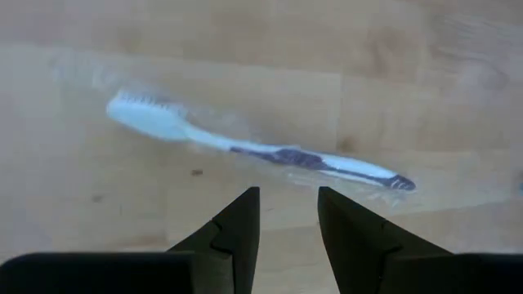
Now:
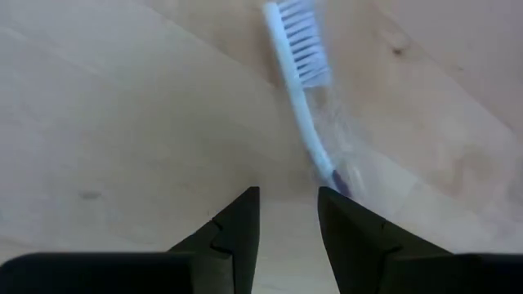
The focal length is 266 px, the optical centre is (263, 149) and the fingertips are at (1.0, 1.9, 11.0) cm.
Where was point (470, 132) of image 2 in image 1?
[372, 16]
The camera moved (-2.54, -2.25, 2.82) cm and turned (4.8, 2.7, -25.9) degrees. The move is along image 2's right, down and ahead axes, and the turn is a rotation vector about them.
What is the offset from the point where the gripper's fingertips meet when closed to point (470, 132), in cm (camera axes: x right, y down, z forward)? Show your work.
Same point in image 1: (372, 16)
Lens distortion: small
Corrected for the turn = (372, 16) rotated by (-4.8, -2.7, 25.9) degrees = (395, 99)
Shift in x = 395 - 470 = -75 px
Pixels from centre = 395 - 263 = 132 px
Depth = (focal length · move right - pixels from centre · move ahead) / shift = (266 · (-2.54) - 132 · 2.82) / (-75) = (-675.64 - 372.24) / (-75) = -1047.88 / (-75) = 14.0 cm
Right of the camera ≈ 11.1 cm
Down from the camera ≈ -0.9 cm
Offset = (right, down, depth) - fingertips = (11.1, -0.9, 14.0) - (1.0, 1.9, 11.0) = (10.1, -2.8, 3.0) cm
If I closed now, would that point be between the fingertips? no
